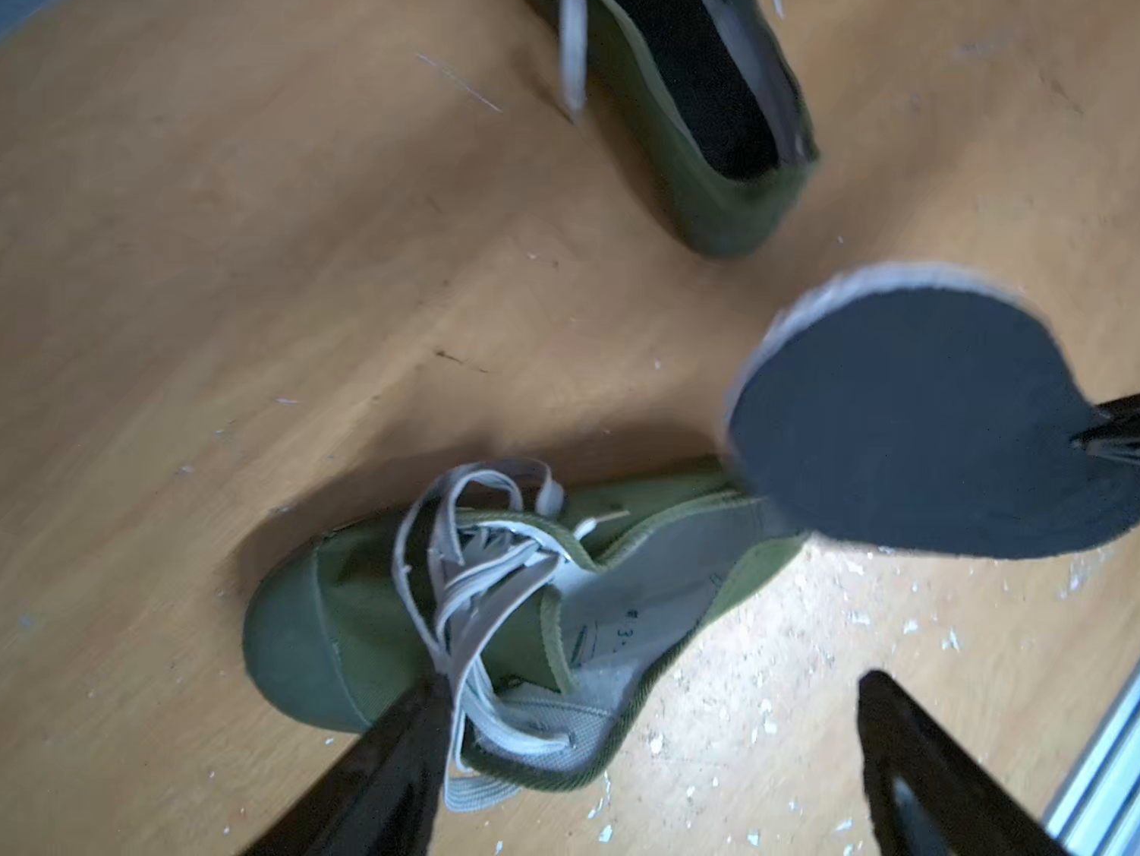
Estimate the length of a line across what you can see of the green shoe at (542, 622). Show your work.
True size ≈ 12.6 cm
Endpoints: (412, 506), (640, 710)
Apparent size = √((640 − 412)² + (710 − 506)²) = 306 px
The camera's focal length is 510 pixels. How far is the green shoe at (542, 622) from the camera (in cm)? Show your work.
Distance from the camera = focal length × true size ÷ apparent size = 510 × 12.6 ÷ 306 = 21.0 cm
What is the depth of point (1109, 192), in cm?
38.1
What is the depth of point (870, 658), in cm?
31.9
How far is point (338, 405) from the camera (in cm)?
26.2
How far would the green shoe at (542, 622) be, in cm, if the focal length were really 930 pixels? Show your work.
Distance from the camera = focal length × true size ÷ apparent size = 930 × 12.6 ÷ 306 = 38.3 cm
